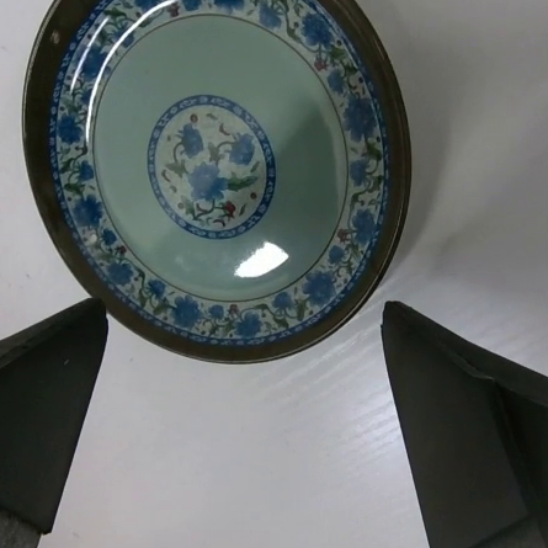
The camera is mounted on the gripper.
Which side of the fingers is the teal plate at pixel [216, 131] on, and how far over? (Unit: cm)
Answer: left: 1.0 cm
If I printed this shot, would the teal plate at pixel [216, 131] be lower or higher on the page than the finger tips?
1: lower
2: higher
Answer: 2
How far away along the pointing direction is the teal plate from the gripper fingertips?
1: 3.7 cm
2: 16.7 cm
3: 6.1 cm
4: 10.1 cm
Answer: 3
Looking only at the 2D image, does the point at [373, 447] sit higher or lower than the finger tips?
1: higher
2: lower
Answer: 2
